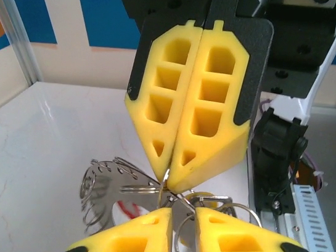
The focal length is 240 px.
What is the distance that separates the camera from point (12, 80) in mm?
817

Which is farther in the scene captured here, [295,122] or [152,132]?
[295,122]

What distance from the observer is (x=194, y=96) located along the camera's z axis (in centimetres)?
9.1

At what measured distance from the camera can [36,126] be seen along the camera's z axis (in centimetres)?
65.8

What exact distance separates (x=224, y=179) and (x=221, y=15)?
44.0cm

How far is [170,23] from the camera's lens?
3.90 inches

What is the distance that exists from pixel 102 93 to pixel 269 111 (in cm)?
54.3

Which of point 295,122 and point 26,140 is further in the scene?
point 26,140

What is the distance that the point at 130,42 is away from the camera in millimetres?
736

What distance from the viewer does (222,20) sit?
91mm

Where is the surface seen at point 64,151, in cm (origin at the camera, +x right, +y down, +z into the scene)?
(-23.9, 6.0, 57.4)

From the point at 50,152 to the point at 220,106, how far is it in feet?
1.866

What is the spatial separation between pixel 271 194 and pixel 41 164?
48.5 cm

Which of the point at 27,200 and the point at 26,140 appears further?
the point at 26,140

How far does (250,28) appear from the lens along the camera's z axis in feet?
0.285

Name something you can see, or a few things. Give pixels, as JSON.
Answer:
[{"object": "flat grey ring", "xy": [111, 185]}, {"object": "red tag", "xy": [127, 207]}]

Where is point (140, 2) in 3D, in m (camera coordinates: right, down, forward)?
(-0.013, -0.059, 0.116)

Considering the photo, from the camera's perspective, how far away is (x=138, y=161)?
543 millimetres
